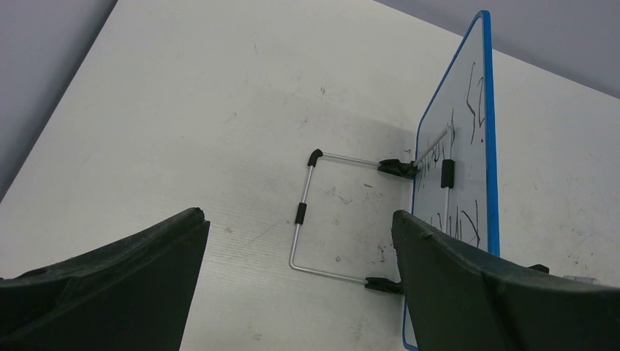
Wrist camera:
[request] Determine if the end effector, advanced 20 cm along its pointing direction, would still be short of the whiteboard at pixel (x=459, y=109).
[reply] Nope
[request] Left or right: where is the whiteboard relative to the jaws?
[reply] right
